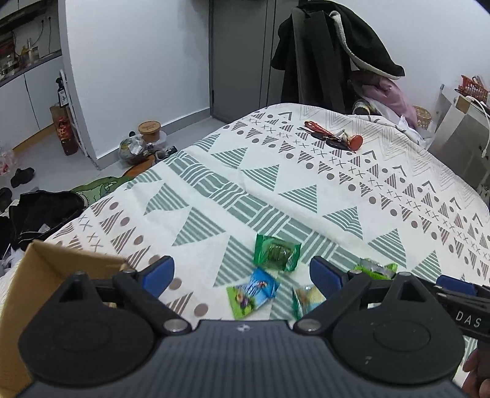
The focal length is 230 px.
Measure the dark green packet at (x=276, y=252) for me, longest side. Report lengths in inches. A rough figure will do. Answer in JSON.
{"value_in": 2}
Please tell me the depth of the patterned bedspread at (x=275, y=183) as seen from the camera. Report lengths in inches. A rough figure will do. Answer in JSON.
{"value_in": 16}
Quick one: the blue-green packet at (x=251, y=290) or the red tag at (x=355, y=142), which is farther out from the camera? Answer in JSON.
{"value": "red tag"}
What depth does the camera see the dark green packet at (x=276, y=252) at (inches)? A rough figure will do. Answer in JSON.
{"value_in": 11}
